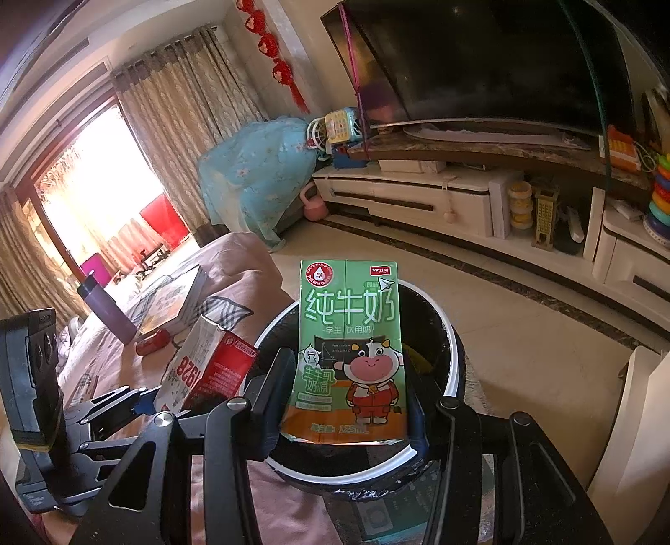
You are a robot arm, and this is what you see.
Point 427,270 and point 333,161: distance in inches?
35.9

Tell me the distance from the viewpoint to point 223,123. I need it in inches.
75.6

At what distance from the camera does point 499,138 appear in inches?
25.5

